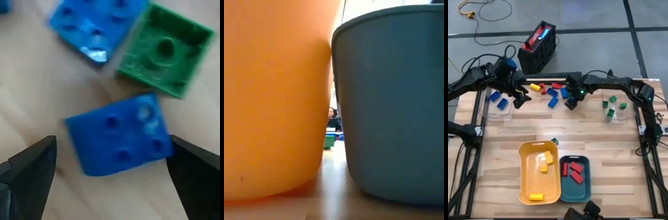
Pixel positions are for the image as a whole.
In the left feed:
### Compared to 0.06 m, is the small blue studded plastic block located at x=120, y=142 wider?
No.

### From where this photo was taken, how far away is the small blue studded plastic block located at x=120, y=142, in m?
0.086 m.

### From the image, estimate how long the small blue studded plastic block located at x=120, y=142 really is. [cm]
4.2 cm.

